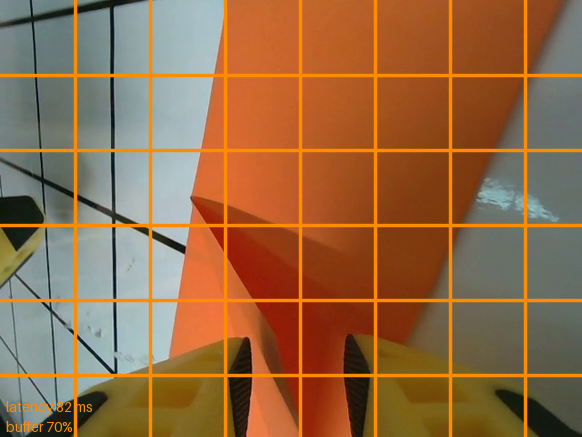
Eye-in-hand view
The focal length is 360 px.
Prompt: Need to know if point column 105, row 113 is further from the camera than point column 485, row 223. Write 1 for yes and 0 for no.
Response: 1

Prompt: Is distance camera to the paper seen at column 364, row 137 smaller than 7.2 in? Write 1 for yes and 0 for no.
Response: 1

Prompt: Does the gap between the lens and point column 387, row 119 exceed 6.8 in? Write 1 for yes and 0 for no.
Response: 0

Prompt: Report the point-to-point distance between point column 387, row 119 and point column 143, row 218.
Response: Roughly 4.9 in.

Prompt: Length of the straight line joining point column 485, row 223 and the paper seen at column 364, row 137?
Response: Looks like 1.4 in.

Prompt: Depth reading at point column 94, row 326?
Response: It's 8.8 in away.

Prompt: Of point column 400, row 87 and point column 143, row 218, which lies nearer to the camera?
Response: I'd say point column 400, row 87.

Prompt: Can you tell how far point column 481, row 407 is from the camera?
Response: Estimated at 2.3 in.

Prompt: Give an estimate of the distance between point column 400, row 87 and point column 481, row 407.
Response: About 2.7 in apart.

